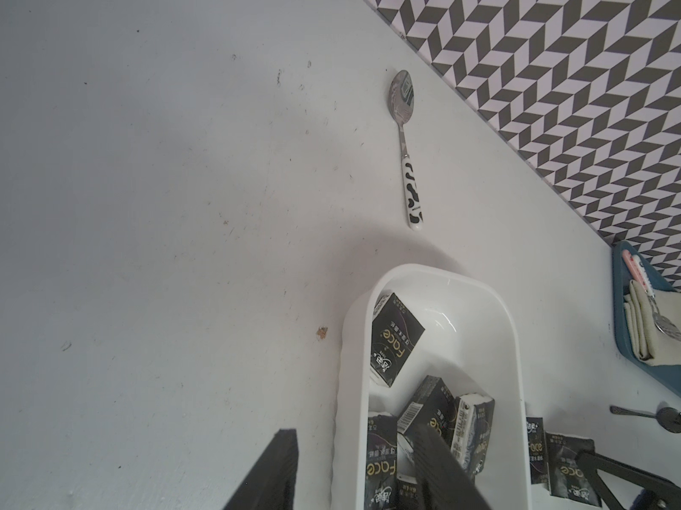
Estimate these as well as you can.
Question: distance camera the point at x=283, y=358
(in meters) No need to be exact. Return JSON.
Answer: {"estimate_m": 0.23}

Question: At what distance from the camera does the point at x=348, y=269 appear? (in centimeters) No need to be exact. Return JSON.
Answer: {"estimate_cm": 28}

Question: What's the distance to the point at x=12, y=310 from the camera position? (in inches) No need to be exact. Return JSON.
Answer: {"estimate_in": 6}

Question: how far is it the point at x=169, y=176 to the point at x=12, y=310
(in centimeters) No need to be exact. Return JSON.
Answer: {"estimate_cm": 12}

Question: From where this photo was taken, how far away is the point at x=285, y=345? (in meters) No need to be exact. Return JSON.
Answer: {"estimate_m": 0.24}

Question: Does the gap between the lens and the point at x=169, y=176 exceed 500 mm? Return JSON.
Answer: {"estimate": false}

